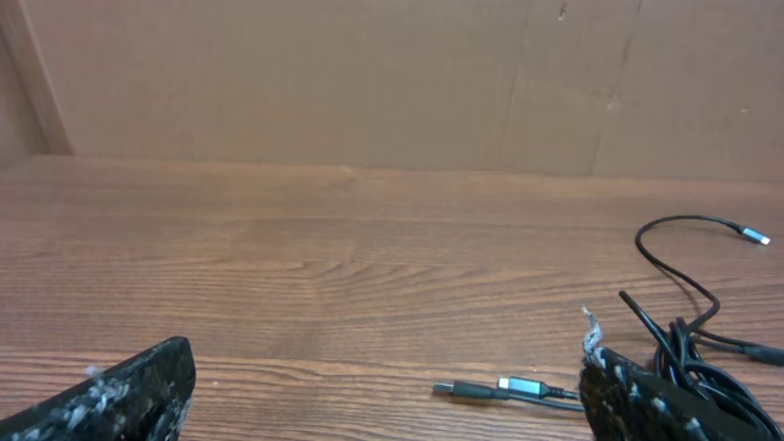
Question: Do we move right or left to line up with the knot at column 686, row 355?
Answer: right

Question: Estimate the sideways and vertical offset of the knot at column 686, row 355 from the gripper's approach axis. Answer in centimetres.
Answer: right: 19.5; down: 12.3

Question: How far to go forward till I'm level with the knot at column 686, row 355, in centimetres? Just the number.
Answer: 12.5

